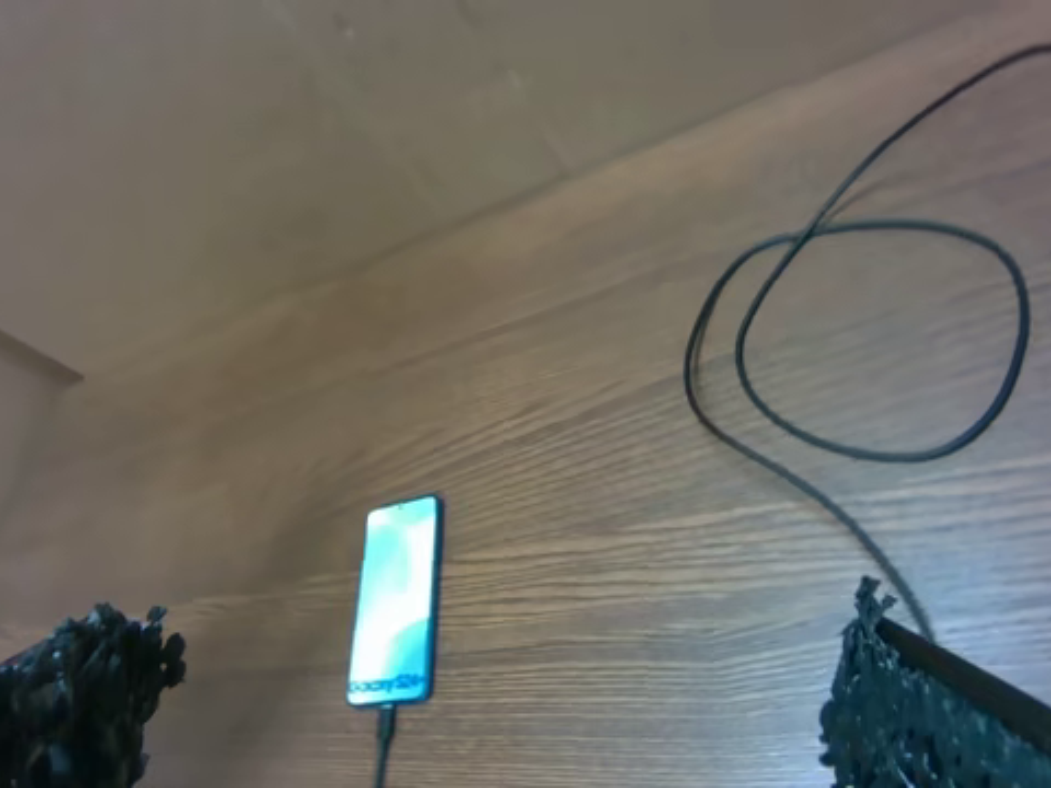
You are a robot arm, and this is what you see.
In the real world, the longest dimension of the smartphone is about 16.0 cm.
From the lens, the smartphone is about 56.0 cm away.
